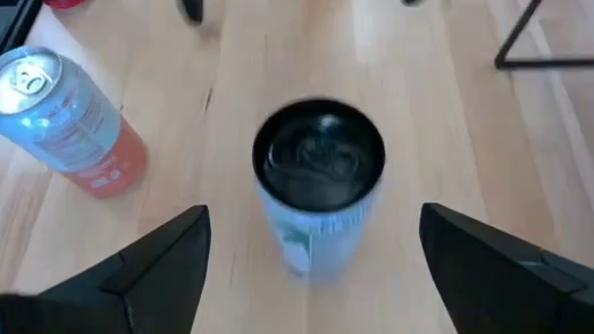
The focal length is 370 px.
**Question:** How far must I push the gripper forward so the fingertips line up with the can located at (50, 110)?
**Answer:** 127mm

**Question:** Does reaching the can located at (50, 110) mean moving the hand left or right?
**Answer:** left

